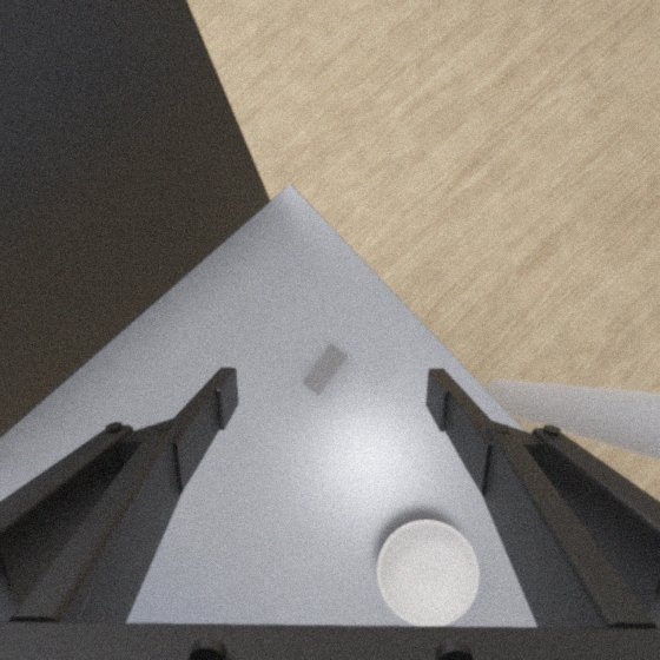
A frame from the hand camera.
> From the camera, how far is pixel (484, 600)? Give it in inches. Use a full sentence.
Pixel (484, 600) is at a depth of 14.2 in.
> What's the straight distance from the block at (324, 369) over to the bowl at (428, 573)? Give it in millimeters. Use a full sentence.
The block at (324, 369) and the bowl at (428, 573) sit about 230 mm from each other.
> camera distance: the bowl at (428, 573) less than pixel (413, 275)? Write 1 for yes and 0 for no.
1
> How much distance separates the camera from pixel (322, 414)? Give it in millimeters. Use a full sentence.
The depth of pixel (322, 414) is 384 mm.
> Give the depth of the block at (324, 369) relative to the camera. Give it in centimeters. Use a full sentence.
In camera coordinates, the block at (324, 369) has a depth of 37.5 cm.
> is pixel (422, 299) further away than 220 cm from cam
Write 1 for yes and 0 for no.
0
